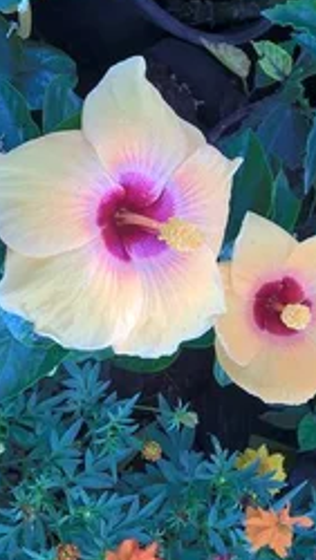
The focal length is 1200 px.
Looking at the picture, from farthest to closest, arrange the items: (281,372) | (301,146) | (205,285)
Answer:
(301,146) > (281,372) > (205,285)

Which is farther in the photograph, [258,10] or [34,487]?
[258,10]

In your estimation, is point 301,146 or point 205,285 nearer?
point 205,285

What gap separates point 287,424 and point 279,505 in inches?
11.4

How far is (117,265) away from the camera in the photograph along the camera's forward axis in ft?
2.71

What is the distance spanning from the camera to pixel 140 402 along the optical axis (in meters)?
1.44

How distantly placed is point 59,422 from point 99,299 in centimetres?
33

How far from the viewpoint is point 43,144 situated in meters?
0.78

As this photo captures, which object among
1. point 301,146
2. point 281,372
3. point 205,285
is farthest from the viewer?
point 301,146

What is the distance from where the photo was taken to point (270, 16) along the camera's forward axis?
931mm

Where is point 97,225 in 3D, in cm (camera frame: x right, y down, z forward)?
(-4, -4, 83)

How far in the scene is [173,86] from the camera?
1316 millimetres

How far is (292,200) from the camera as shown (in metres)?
1.03

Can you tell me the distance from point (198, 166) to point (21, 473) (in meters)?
0.47

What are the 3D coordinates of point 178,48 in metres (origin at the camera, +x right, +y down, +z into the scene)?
(0.02, -0.25, 1.32)

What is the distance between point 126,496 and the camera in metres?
1.11

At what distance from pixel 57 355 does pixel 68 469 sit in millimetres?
232

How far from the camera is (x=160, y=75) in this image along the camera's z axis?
1314mm

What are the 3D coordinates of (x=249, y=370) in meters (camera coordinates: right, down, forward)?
(0.08, 0.08, 0.99)

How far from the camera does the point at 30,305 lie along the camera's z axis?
0.78m

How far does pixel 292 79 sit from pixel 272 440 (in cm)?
50

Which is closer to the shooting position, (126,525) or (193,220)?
(193,220)

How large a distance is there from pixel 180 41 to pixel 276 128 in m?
0.22
